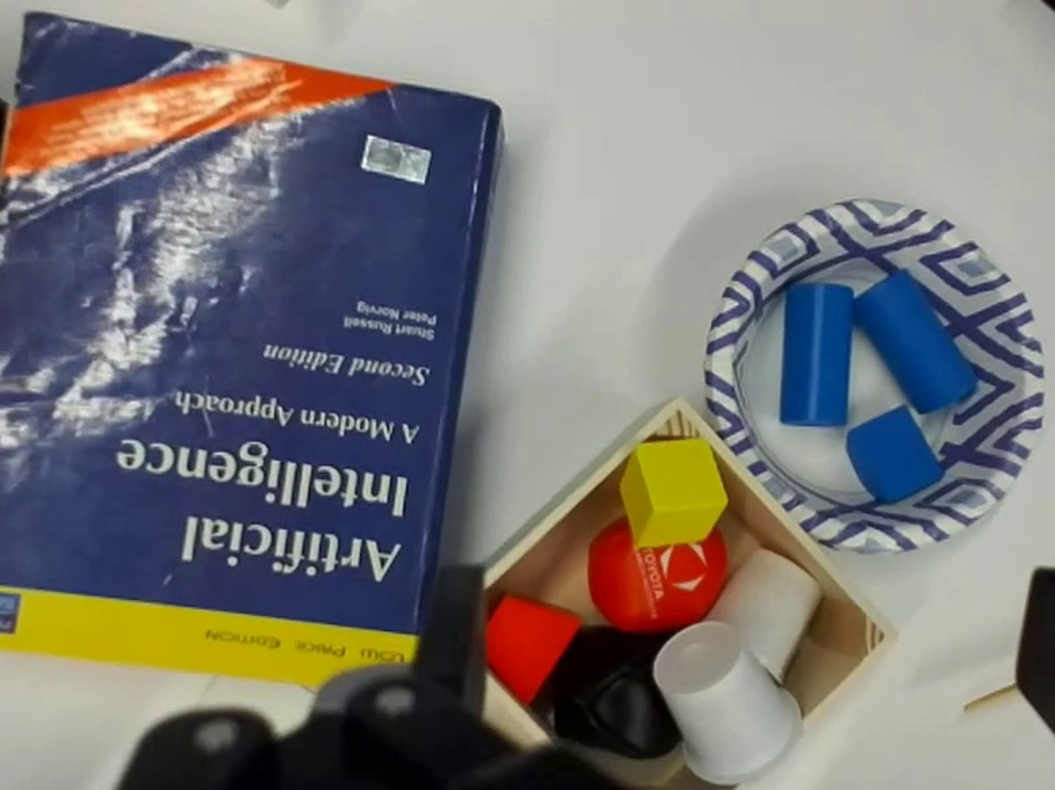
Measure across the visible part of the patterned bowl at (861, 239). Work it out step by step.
True size: about 15.3 cm
Endpoints: (759, 247), (998, 501)
Apparent size = sqrt((998 - 759)^2 + (501 - 247)^2) = 349 px
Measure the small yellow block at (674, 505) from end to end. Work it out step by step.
True size: about 4.1 cm
Endpoints: (664, 440), (681, 542)
Apparent size = sqrt((681 - 664)^2 + (542 - 440)^2) = 103 px
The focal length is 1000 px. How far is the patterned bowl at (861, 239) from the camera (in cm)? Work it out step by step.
Depth = focal length * true size / apparent size = 1000 * 15.3 / 349 = 43.8 cm
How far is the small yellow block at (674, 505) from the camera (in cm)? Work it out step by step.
Depth = focal length * true size / apparent size = 1000 * 4.1 / 103 = 39.8 cm
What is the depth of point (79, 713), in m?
0.428
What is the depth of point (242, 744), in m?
0.105
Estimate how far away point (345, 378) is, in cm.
39.4
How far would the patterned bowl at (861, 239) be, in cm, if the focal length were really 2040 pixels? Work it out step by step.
Depth = focal length * true size / apparent size = 2040 * 15.3 / 349 = 89.4 cm
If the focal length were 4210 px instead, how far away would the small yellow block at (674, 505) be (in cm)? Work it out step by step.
Depth = focal length * true size / apparent size = 4210 * 4.1 / 103 = 167.6 cm
